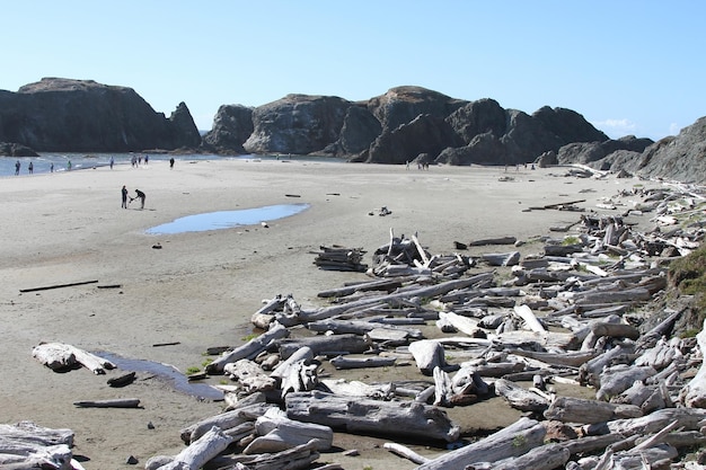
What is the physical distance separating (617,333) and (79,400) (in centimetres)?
800

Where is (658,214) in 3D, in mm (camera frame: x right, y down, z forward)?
(13242, -881, 31797)

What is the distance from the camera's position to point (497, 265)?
20.1m

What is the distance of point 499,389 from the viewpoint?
9797 millimetres

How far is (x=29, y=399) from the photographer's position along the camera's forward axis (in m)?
10.1

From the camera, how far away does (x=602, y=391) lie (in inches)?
358

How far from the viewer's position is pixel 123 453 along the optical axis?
27.0 ft

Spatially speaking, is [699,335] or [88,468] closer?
[88,468]

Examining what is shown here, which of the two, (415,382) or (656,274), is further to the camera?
(656,274)

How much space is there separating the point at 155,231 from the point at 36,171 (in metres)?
57.3

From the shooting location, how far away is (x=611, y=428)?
7.77m

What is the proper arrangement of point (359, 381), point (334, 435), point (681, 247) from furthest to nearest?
point (681, 247)
point (359, 381)
point (334, 435)

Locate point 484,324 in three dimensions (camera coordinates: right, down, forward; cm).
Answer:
(242, 164, 1348)

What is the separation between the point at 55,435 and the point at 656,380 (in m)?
6.97

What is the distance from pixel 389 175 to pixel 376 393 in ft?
213

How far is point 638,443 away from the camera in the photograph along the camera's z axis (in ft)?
24.0

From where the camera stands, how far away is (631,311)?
13.6m

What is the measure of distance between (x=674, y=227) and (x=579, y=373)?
18003mm

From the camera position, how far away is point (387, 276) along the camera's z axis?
1839cm

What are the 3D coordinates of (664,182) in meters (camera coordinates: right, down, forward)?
(21.25, -3.61, 49.91)

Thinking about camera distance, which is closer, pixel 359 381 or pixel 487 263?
pixel 359 381

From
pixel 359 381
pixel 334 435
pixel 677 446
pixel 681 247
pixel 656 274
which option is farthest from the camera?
pixel 681 247

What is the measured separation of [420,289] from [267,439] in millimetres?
8911
